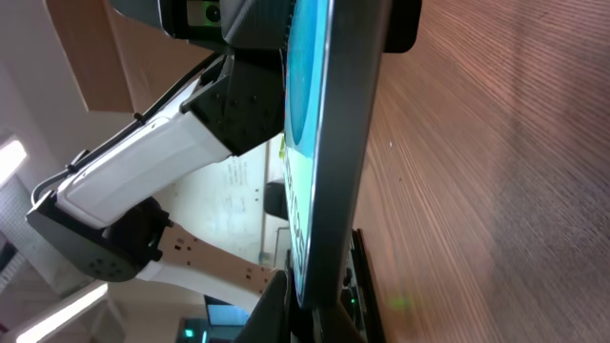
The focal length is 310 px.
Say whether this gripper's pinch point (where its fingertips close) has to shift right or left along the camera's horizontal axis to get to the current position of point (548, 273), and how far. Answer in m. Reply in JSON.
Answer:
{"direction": "right", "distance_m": 0.153}

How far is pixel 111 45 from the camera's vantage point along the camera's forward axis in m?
0.78

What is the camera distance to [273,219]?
2957 millimetres

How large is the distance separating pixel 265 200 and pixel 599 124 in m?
2.63

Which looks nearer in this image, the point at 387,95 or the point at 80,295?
the point at 387,95

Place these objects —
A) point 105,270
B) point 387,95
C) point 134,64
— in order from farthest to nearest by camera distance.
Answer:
point 134,64
point 387,95
point 105,270

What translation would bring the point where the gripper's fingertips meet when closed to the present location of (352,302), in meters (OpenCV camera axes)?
(0.079, 0.172, 0.390)

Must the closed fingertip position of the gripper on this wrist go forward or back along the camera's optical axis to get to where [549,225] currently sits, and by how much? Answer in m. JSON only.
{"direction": "forward", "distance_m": 0.098}

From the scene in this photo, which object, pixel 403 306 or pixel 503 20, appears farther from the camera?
pixel 403 306

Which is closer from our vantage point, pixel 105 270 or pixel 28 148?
pixel 105 270

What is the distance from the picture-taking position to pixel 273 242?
311.9 cm

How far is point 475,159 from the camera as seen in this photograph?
266 mm

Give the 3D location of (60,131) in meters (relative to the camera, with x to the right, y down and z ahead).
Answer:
(-1.668, -0.270, 2.115)

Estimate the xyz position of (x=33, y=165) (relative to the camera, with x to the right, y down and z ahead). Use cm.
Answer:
(-193.2, -4.1, 220.5)

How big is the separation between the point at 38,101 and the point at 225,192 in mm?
1440

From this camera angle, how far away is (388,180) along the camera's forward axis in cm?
45.7

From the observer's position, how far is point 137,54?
31.49 inches

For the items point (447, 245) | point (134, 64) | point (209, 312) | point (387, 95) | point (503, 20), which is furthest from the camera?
point (209, 312)

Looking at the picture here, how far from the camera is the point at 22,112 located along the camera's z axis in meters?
2.02

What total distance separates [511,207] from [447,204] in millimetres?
82

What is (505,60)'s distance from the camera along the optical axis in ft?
0.78

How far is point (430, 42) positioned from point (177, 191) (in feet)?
8.81

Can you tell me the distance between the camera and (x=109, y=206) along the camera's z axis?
1.048 ft

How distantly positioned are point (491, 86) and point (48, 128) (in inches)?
104.08

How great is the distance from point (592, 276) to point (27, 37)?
2.54 m

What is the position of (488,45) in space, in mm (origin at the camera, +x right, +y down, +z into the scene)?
(157, -106, 257)

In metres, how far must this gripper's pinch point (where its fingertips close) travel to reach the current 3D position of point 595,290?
0.17
